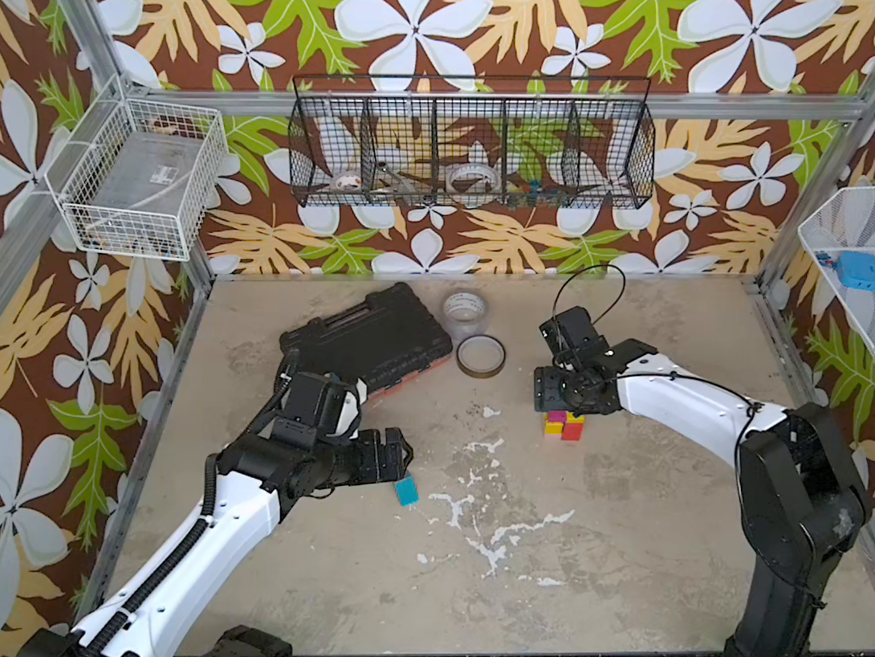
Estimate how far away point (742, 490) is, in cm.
52.2
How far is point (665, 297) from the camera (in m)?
1.204
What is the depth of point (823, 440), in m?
0.511
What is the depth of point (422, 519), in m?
0.907
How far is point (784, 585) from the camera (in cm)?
54.5
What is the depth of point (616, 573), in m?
0.859
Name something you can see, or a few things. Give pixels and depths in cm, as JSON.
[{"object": "metal jar lid ring", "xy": [476, 351], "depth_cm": 110.5}]
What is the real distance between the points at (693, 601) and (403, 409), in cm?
53.6
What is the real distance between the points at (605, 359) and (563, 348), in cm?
8.4
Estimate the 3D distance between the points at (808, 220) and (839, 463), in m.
0.512
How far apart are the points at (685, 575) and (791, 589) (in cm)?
34.1
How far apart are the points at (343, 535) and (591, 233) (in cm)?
73.9
